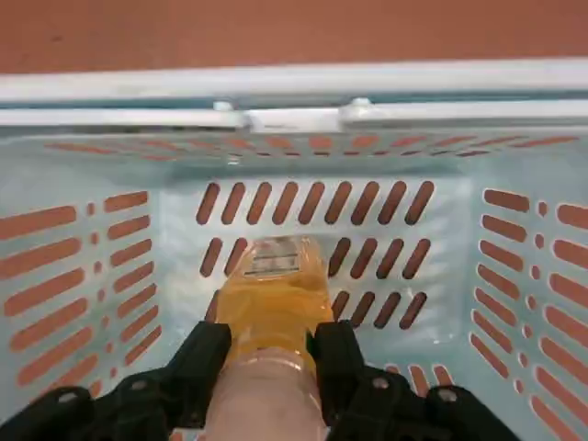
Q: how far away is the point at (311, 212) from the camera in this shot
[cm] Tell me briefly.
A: Around 29.6 centimetres.
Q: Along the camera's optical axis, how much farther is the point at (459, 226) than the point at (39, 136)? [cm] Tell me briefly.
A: 15.4 centimetres behind.
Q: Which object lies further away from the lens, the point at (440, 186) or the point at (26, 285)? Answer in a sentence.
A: It would be the point at (440, 186).
